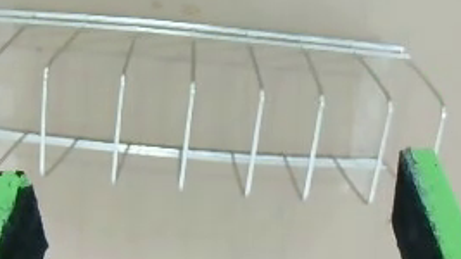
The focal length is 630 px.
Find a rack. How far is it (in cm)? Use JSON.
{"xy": [118, 90], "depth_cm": 43.6}
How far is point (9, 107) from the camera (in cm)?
43.5
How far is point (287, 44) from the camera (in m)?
0.433
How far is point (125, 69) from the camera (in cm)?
41.0
